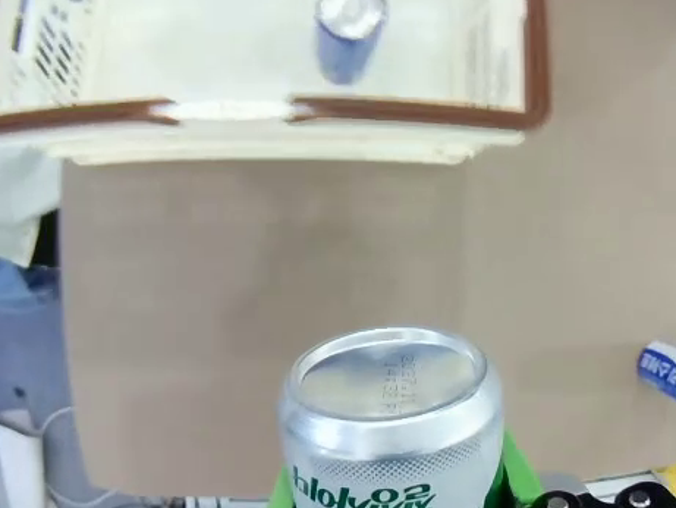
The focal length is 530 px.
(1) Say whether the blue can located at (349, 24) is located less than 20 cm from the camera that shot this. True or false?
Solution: false
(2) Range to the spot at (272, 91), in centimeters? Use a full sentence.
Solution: Relative to the camera, the spot at (272, 91) sits at a depth of 49.5 cm.
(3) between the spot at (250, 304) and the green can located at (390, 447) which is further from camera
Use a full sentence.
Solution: Checking the spot at (250, 304) against the green can located at (390, 447), the farther from the camera turns out to be the spot at (250, 304).
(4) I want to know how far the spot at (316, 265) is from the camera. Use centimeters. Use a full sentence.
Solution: The range from the camera to the spot at (316, 265) is 51.0 cm.
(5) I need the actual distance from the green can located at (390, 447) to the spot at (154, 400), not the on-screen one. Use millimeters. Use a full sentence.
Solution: The segment joining the green can located at (390, 447) and the spot at (154, 400) has a length of 477 mm.
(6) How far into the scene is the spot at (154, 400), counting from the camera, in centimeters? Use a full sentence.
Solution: In this image, the depth of the spot at (154, 400) is roughly 51.2 cm.
